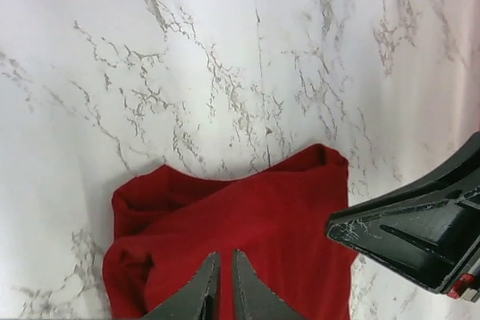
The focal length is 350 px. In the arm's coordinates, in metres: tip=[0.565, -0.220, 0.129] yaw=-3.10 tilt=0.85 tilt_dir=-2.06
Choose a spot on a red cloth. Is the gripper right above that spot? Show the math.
Red cloth: at (174, 218)
Spot straight below the gripper: (157, 221)
Offset right in the picture ≈ 0.011 m
Offset up in the picture ≈ 0.002 m
Picture right, in the arm's axes = (cos(yaw), sin(yaw)) = (cos(-3.10), sin(-3.10)) = (-0.999, -0.042)
Picture up, in the arm's axes = (-sin(yaw), cos(yaw)) = (0.042, -0.999)
Move = offset right * picture right + offset up * picture up = 0.011 * (-0.999, -0.042) + 0.002 * (0.042, -0.999) = (-0.011, -0.002) m
Target = tip + move = (0.565, -0.220) + (-0.011, -0.002) = (0.554, -0.222) m
Length of the move = sqrt((-0.011)^2 + (-0.002)^2) = 0.011 m
Lined up (within 0.02 m)? 0.011 < 0.02, so yes
